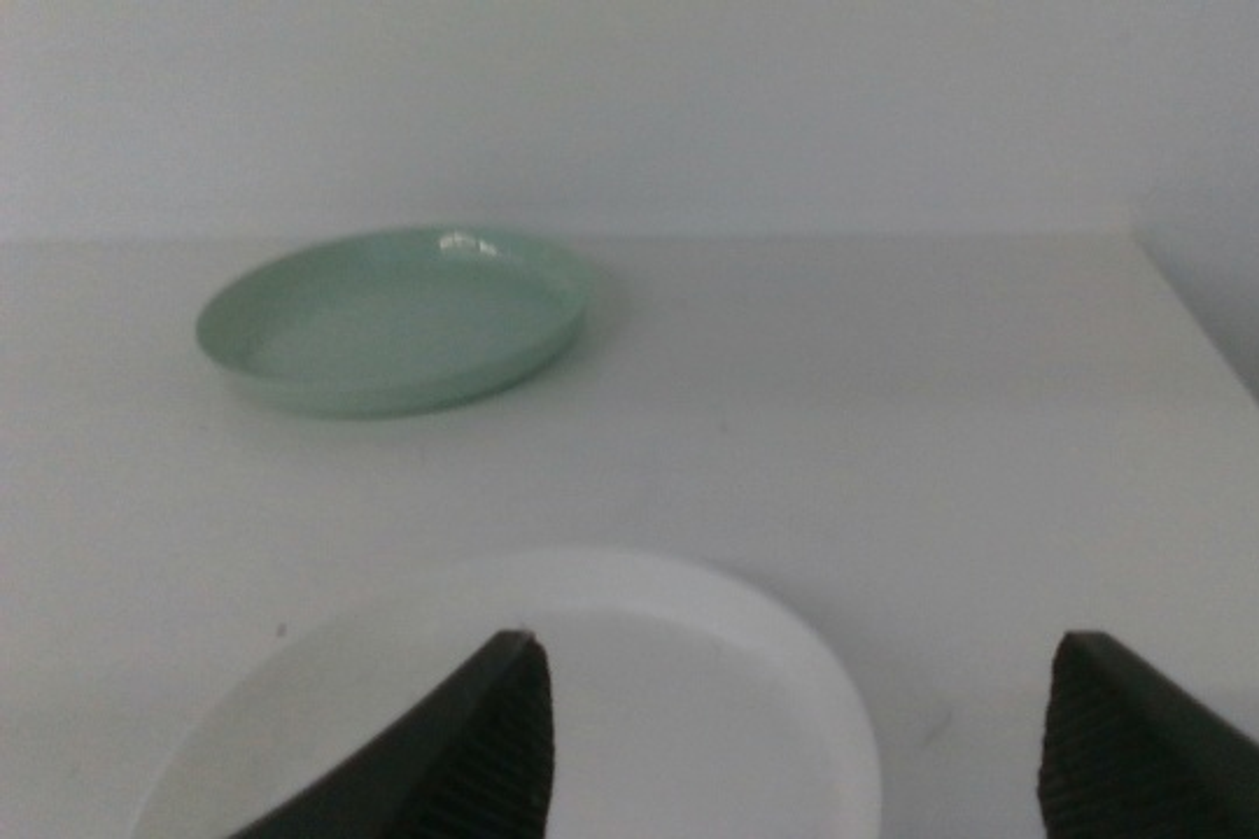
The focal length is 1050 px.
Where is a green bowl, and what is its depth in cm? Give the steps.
Pixel: (397, 322)
Edge pixels: (200, 346), (589, 298)
Apparent size = sqrt((589 - 200)**2 + (346 - 298)**2) = 392 px
True size ~ 18.2 cm
Depth = focal length * true size / apparent size = 1050 * 18.2 / 392 = 48.8 cm
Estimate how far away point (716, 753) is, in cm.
29.1
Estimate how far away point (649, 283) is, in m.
0.577
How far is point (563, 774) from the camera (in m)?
0.288
